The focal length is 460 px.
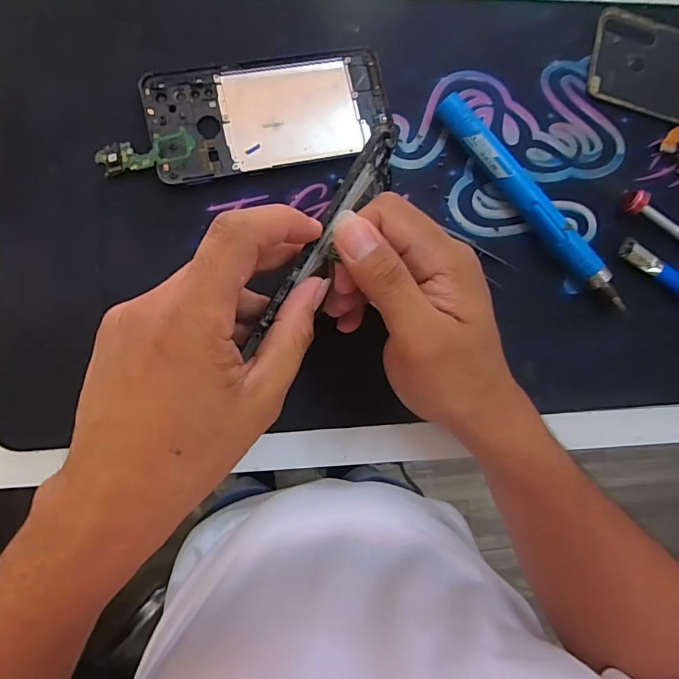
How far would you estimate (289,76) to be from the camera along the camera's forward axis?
307 mm

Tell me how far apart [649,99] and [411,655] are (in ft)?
1.302

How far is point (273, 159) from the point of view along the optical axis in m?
0.298

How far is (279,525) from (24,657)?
0.168m

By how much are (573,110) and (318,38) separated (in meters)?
0.189

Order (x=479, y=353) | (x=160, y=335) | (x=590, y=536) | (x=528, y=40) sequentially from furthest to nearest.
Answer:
(x=528, y=40) > (x=590, y=536) > (x=479, y=353) > (x=160, y=335)

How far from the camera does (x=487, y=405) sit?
224 millimetres

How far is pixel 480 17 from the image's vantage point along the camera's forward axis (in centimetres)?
33.9

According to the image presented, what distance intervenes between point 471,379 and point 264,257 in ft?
0.373

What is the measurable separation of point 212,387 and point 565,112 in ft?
1.045

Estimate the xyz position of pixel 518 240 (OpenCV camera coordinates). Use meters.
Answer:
(0.123, -0.068, 0.316)

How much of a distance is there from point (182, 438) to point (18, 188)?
0.712 ft

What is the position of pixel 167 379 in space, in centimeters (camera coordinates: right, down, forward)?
(-6.5, 1.5, 17.4)

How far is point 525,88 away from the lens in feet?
1.084

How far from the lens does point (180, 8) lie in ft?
1.000

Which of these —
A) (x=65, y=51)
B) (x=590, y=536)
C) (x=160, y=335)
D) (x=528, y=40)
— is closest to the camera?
(x=160, y=335)

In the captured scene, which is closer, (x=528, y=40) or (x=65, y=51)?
(x=65, y=51)

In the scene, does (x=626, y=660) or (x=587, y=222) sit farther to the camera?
(x=587, y=222)

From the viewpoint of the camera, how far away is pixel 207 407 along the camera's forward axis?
0.182m

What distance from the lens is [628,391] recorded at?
316 millimetres

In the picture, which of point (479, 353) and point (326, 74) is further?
point (326, 74)

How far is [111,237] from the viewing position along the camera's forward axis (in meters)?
0.288

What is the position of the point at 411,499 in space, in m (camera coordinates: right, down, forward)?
(0.062, 0.137, 0.394)
